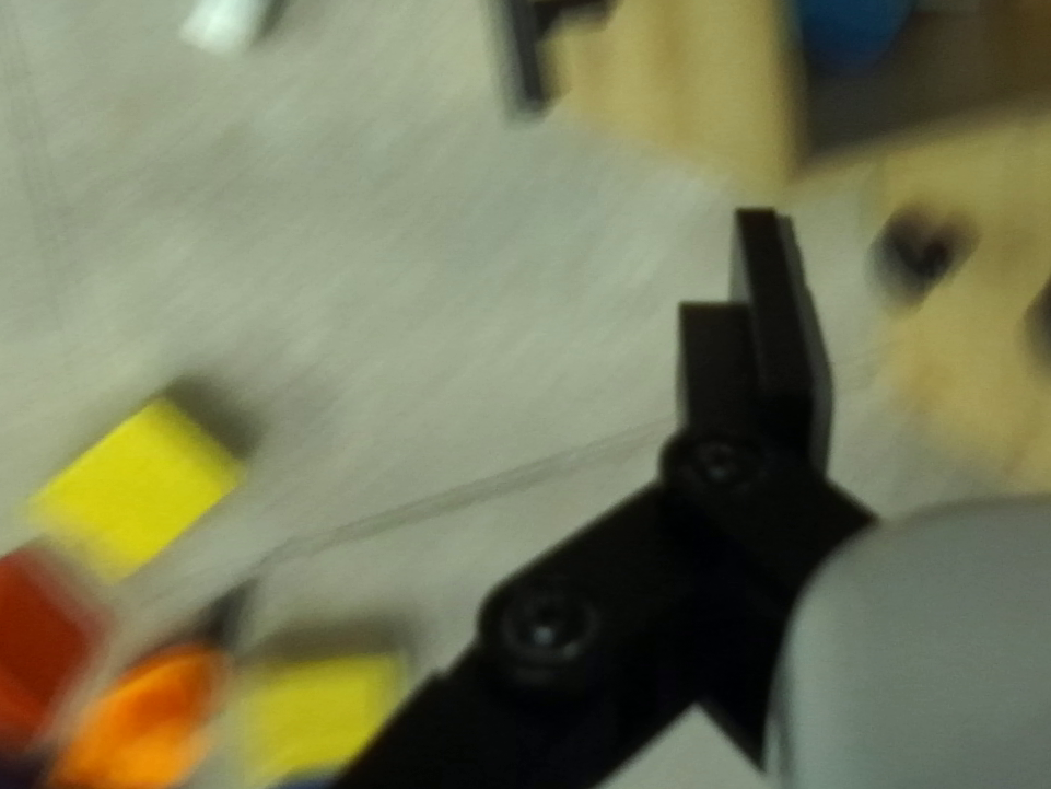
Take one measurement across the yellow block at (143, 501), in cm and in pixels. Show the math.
Physical size: about 3.7 cm
Edges: (97, 444), (174, 538)
Size in the image = sqrt((174 - 97)^2 + (538 - 444)^2) = 122 px
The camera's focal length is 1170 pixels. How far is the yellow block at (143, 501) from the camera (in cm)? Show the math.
Depth = focal length * physical size / size in the image = 1170 * 3.7 / 122 = 35.5 cm
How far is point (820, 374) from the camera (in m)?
0.115
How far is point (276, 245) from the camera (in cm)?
36.3
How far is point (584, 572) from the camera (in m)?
0.102
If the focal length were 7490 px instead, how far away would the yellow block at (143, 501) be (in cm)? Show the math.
Depth = focal length * physical size / size in the image = 7490 * 3.7 / 122 = 227.2 cm
